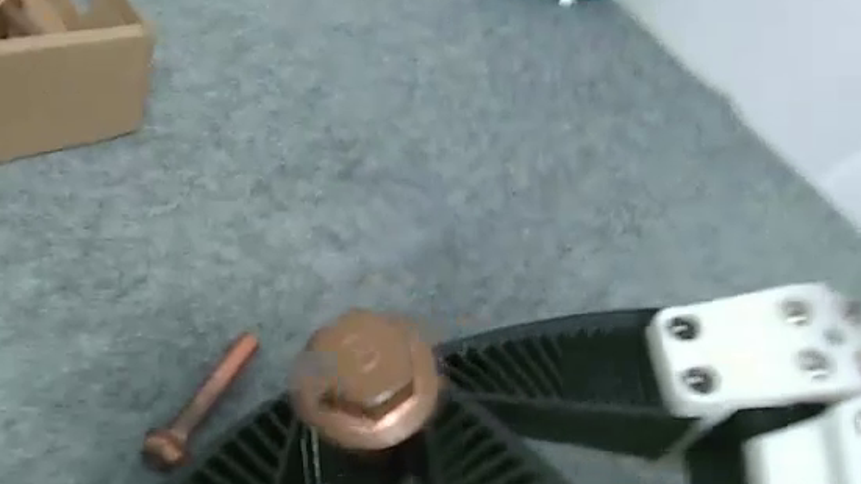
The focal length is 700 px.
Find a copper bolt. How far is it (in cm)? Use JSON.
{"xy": [166, 441], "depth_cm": 27.6}
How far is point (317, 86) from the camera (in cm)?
45.3
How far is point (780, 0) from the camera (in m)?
0.60
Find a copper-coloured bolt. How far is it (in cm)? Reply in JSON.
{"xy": [364, 373], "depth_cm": 11.3}
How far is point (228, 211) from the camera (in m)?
0.37
